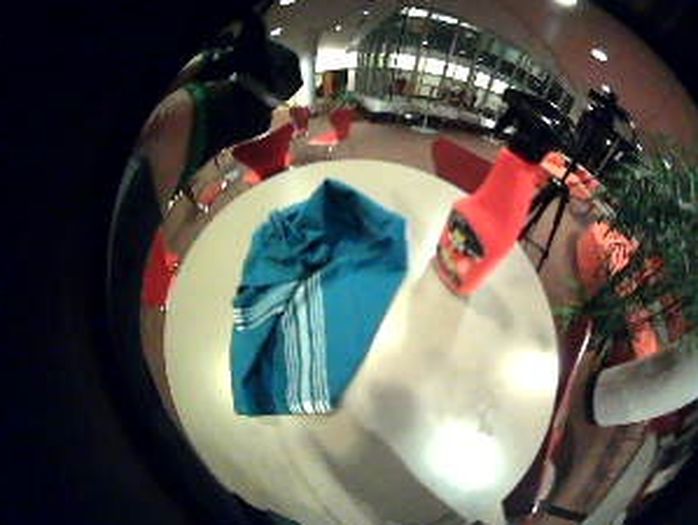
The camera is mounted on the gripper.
Input: Can you tell how far the point at 232,306 is from the camera? I need it in millimeters.
Output: approx. 314 mm
Input: Of the point at 236,318 and the point at 496,309, which is a longer way from the camera?
Output: the point at 236,318
Input: the depth at the point at 290,320? I need it in millimeters.
Output: approx. 277 mm
Input: Estimate the distance from the camera to the point at 414,299. I need it in millimeters.
Output: approx. 268 mm
Input: Which of the two, the point at 512,208 or the point at 299,341, is further from the camera?
Output: the point at 299,341
Input: How distant is the point at 414,299 from the point at 496,309? I need it in millimeters.
Output: approx. 150 mm
Input: What is the distance between the point at 299,341 and the point at 236,318, measured point to point? I need it in millimeters.
Output: approx. 136 mm
